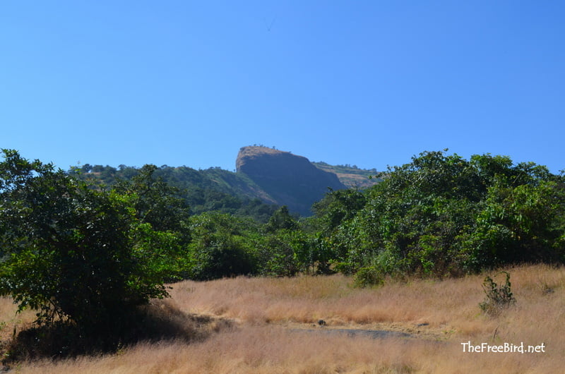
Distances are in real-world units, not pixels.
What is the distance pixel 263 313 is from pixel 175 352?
3983 millimetres

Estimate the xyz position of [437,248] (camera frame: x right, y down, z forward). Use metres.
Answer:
(5.22, 2.08, 13.81)

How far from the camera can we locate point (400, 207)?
17.1 m

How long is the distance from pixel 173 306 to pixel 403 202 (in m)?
10.3

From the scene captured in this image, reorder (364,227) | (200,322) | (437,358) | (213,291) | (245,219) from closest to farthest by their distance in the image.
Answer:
(437,358) → (200,322) → (213,291) → (364,227) → (245,219)

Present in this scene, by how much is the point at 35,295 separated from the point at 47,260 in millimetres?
720

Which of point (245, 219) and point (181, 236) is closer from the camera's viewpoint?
point (181, 236)

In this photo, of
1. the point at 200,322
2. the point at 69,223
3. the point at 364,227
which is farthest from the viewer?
the point at 364,227

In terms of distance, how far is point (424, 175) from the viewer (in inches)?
749

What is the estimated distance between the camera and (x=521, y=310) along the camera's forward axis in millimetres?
8188

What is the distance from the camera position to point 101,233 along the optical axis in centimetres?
874

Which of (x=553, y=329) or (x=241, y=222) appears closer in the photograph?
(x=553, y=329)

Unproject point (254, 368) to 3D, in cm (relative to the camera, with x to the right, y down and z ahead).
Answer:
(-42, 276, 623)

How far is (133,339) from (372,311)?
18.3 ft

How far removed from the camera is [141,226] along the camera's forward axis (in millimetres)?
9656

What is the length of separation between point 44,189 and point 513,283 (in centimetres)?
1140

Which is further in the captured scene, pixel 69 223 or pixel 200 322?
pixel 200 322

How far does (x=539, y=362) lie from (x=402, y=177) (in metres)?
15.6

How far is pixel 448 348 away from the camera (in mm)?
6434

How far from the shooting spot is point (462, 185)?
18.2 meters

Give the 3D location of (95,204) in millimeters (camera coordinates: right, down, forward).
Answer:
(-4034, 374, 8859)

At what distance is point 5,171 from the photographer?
861cm

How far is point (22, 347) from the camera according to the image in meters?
8.41
